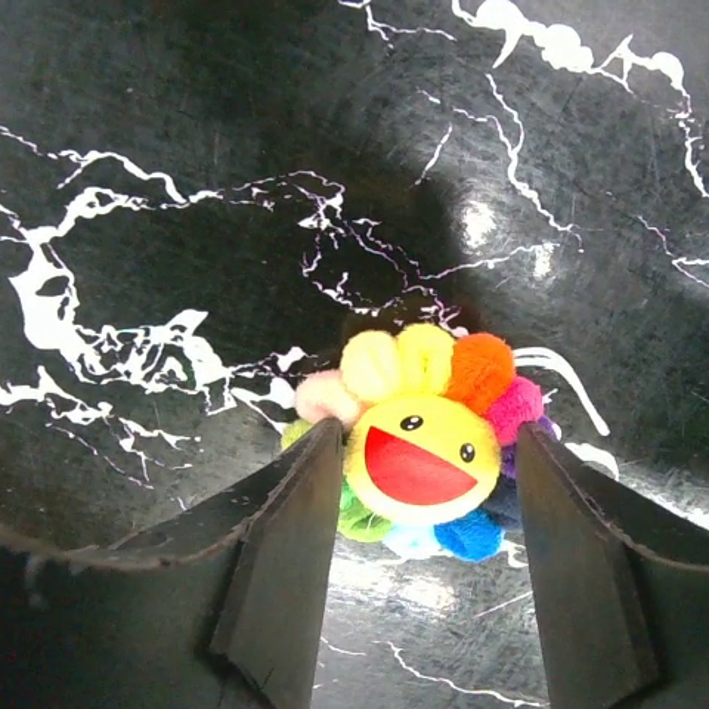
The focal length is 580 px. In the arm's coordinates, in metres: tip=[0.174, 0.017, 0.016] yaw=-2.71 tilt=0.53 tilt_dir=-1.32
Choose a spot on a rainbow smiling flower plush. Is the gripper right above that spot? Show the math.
Rainbow smiling flower plush: pixel (423, 458)
Spot straight below the gripper: (429, 436)
Error right in the picture ≈ -0.003 m
Error up in the picture ≈ 0.003 m
Picture right, in the arm's axes = (cos(yaw), sin(yaw)) = (cos(-2.71), sin(-2.71)) = (-0.908, -0.418)
Picture up, in the arm's axes = (-sin(yaw), cos(yaw)) = (0.418, -0.908)
Move = error right * picture right + error up * picture up = -0.003 * (-0.908, -0.418) + 0.003 * (0.418, -0.908) = (0.004, -0.001) m
Goal = tip + move = (0.174, 0.017) + (0.004, -0.001) = (0.178, 0.016) m
Length of the move = sqrt(0.004^2 + (-0.001)^2) = 0.004 m
Lined up (within 0.02 m)? 0.004 < 0.02, so yes
